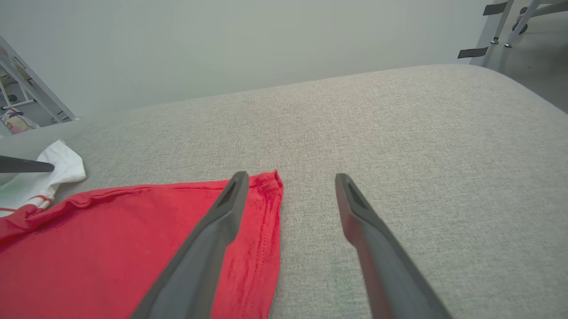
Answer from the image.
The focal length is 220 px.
<question>closer to camera: the point at x=182, y=36 or the point at x=210, y=232?
Options: the point at x=182, y=36 | the point at x=210, y=232</question>
<answer>the point at x=210, y=232</answer>
<question>closer to camera: the point at x=231, y=68 or the point at x=184, y=180?
Options: the point at x=231, y=68 | the point at x=184, y=180</question>
<answer>the point at x=184, y=180</answer>
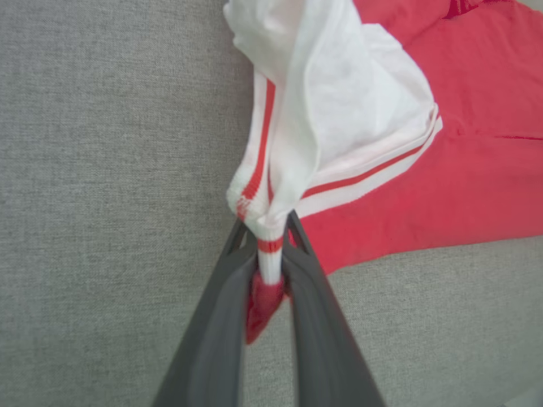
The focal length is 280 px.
<question>closer to camera: the point at x=215, y=57 or the point at x=37, y=381?
Options: the point at x=37, y=381 | the point at x=215, y=57</question>
<answer>the point at x=37, y=381</answer>
<question>closer to camera: the point at x=85, y=144 or the point at x=512, y=192?
Options: the point at x=85, y=144 | the point at x=512, y=192</question>
<answer>the point at x=85, y=144</answer>
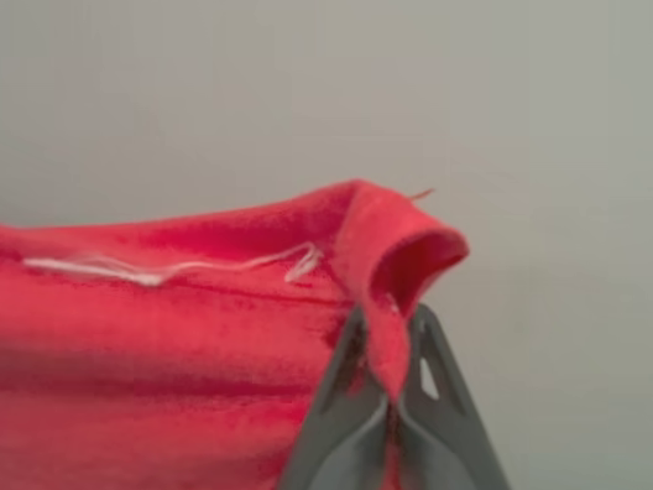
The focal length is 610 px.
<question>closer to camera: the point at x=594, y=327 or the point at x=527, y=79?
Options: the point at x=527, y=79 | the point at x=594, y=327</question>
<answer>the point at x=527, y=79</answer>
<question>closer to camera: the point at x=490, y=354 or the point at x=291, y=67?
Options: the point at x=291, y=67 | the point at x=490, y=354</question>
<answer>the point at x=291, y=67</answer>
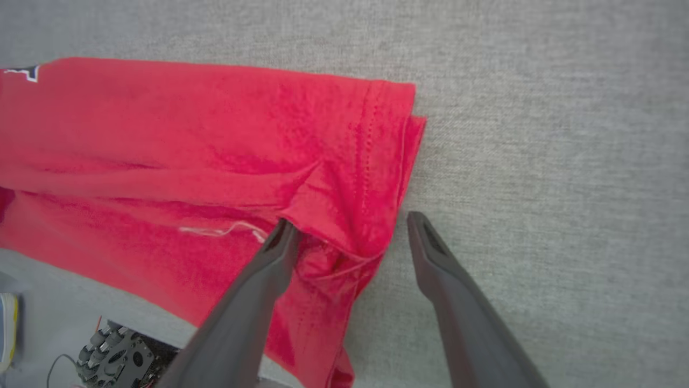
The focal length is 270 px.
<question>closer to camera: the point at x=173, y=95 or the point at x=622, y=145?
Options: the point at x=173, y=95 | the point at x=622, y=145</question>
<answer>the point at x=622, y=145</answer>
